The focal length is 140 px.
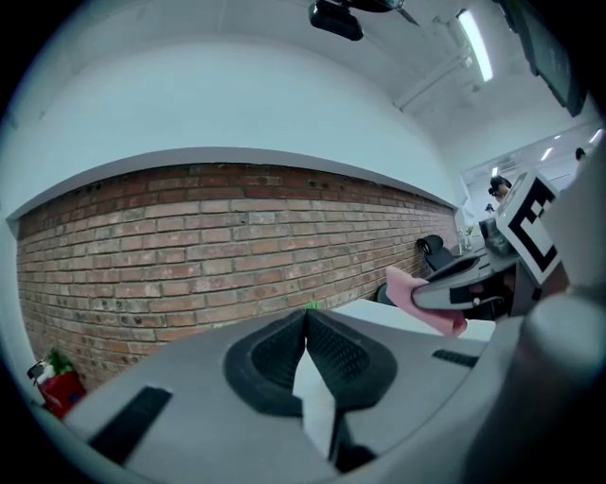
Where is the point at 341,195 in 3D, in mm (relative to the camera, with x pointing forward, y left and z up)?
(757, -207, 253)

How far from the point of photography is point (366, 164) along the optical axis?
2.247 ft

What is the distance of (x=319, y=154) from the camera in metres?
0.555

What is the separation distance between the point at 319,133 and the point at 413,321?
0.860 metres

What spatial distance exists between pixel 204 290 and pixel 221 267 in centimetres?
10.8

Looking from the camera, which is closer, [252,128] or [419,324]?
[419,324]

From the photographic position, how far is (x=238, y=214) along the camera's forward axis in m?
0.528

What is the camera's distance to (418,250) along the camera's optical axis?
40.80 inches

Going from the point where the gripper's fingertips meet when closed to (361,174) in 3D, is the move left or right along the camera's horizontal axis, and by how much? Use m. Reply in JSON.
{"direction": "right", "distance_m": 0.314}

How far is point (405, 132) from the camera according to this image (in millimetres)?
1171

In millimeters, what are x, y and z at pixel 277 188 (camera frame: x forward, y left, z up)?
(611, 118, 234)

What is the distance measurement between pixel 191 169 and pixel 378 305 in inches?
39.41

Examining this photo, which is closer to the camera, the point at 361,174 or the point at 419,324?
the point at 419,324

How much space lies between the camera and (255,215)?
55.5 cm

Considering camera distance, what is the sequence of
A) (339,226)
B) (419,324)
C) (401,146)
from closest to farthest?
(419,324), (339,226), (401,146)

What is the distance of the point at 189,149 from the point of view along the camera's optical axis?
0.359 metres

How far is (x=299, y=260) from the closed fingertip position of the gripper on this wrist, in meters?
0.493

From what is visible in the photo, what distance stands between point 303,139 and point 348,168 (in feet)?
0.890

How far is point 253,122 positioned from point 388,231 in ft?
3.219

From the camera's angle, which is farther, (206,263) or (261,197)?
(261,197)

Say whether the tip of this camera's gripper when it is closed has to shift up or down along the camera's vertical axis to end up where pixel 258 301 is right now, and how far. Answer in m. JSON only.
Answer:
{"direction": "down", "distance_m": 0.180}

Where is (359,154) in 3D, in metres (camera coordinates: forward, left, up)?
(0.676, -0.300, 0.470)

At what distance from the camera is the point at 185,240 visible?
433 mm

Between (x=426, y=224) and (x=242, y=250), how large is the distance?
167.3 cm

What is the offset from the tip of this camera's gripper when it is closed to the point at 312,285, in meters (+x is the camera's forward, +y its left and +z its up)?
(0.496, -0.030, -0.148)

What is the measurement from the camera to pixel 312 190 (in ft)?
2.244

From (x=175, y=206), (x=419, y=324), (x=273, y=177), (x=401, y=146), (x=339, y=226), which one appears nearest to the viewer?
(x=419, y=324)
